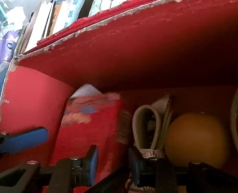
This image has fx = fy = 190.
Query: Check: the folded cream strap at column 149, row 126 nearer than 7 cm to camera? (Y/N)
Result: N
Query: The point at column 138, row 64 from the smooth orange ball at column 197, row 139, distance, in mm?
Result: approx. 82 mm
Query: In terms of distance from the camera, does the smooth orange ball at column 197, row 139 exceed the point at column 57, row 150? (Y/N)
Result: N
